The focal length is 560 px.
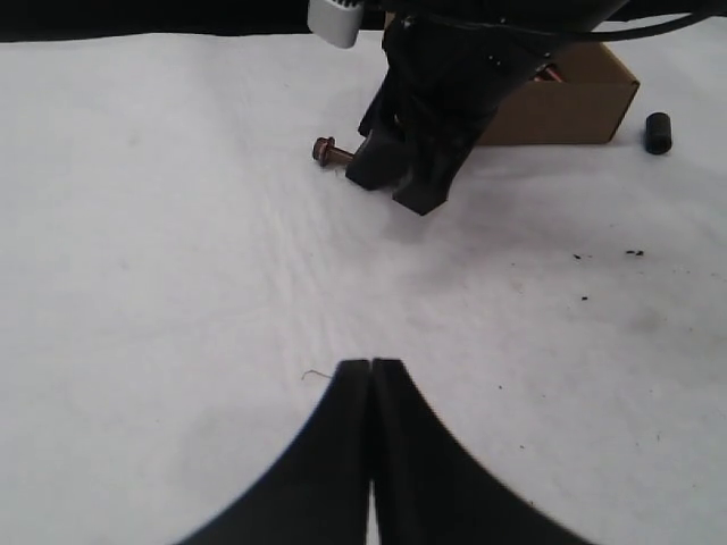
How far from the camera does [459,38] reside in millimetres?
254

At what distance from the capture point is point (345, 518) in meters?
0.064

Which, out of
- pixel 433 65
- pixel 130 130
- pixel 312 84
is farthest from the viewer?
pixel 312 84

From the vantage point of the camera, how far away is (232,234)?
0.322 m

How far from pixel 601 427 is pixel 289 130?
10.66 inches

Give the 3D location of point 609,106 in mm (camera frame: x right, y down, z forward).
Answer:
(174, -101, 402)

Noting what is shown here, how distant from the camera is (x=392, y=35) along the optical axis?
0.946 feet

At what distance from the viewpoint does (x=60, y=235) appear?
12.11 inches

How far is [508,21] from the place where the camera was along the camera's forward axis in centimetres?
23.8

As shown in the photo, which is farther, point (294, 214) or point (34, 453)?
point (294, 214)

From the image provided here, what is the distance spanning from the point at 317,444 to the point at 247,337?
20.0cm

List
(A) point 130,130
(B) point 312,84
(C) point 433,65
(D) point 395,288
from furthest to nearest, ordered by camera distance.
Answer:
1. (B) point 312,84
2. (A) point 130,130
3. (D) point 395,288
4. (C) point 433,65

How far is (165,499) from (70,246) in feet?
0.497

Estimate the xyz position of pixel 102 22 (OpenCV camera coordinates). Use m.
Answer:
(-0.229, -0.199, 0.497)

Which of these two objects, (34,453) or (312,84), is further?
(312,84)

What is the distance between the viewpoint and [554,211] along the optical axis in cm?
36.8

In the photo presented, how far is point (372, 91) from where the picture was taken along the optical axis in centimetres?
44.6

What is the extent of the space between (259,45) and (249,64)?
0.104ft

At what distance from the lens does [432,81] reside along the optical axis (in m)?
0.277

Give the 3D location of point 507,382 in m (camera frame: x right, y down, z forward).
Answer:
(0.069, 0.065, 0.274)

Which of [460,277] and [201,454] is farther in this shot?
[460,277]

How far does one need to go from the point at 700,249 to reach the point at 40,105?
0.444m

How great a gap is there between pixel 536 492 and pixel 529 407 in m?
0.040
